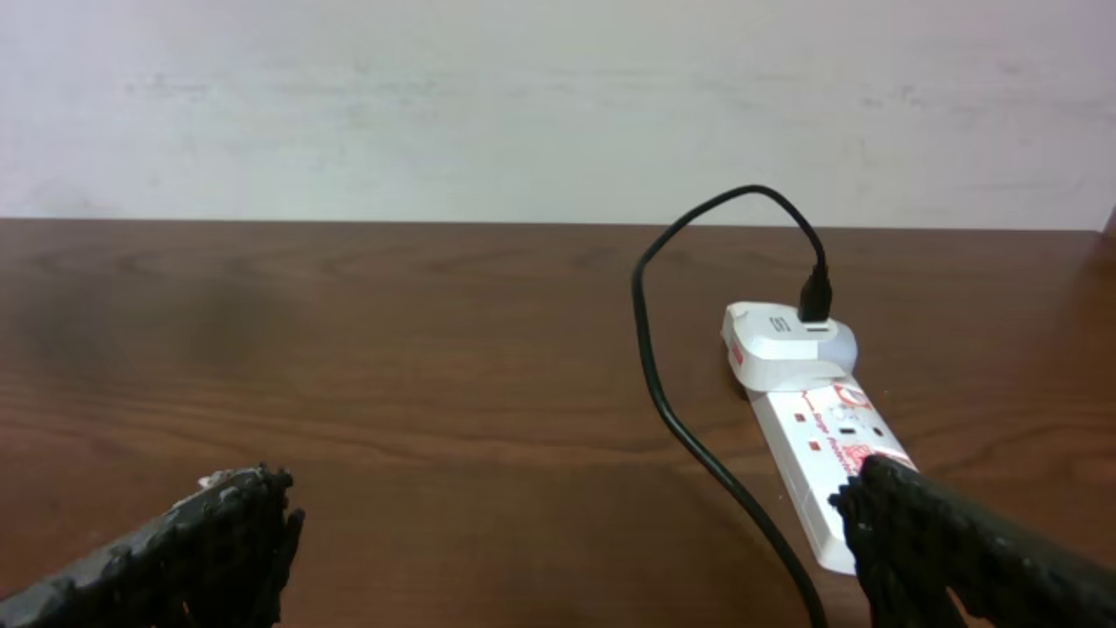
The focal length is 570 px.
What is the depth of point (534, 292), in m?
0.494
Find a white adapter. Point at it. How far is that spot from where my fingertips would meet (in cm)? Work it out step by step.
Where the fingertips would meet: at (551, 519), depth ≈ 9.5 cm
White adapter: at (792, 358), depth ≈ 32.8 cm
Forward = object depth − fingertip depth = 32.8 − 9.5 = 23.3 cm
Right of the fingertips ≈ 14.0 cm
Down from the fingertips ≈ -0.7 cm
Straight-line distance = √(forward² + right² + down²) = √(23.3² + 14.0² + (-0.7)²) = 27.2 cm
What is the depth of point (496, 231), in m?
0.606
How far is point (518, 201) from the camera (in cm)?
61.2
